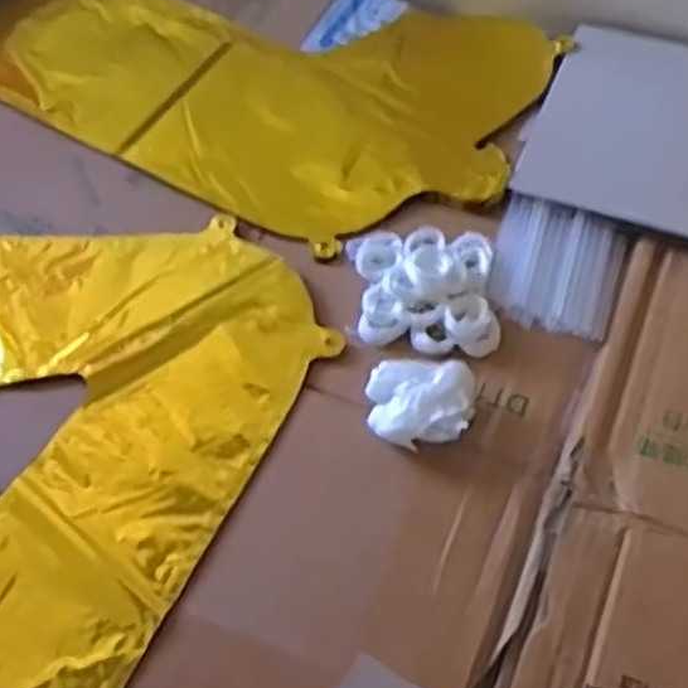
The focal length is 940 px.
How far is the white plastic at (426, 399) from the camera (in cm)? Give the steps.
Edges: (365, 395), (476, 395)
Physical span ~ 5.7 cm
Span in the image = 476 - 365 = 111 px
Depth = focal length * physical span / span in the image = 940 * 5.7 / 111 = 48.3 cm
